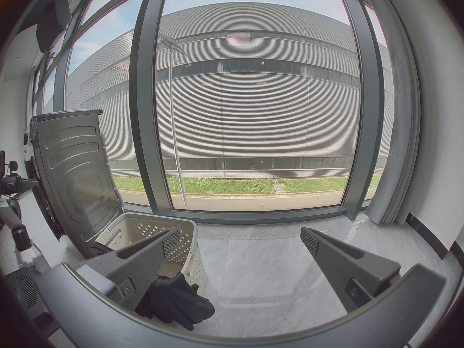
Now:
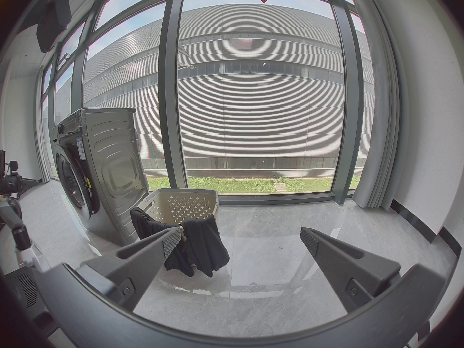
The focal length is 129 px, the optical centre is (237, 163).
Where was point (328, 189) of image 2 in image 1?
[337, 200]
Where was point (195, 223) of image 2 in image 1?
[157, 285]
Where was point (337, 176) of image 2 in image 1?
[349, 187]
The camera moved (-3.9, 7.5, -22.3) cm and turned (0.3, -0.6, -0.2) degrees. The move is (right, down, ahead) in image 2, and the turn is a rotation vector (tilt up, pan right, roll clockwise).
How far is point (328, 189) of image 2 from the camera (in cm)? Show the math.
Match in image 1: (337, 200)
Lens distortion: too large to triangulate
Depth by eye: about 112.6 cm
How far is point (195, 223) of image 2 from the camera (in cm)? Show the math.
Match in image 1: (157, 285)
Lens distortion: too large to triangulate
Depth by eye: about 42.6 cm
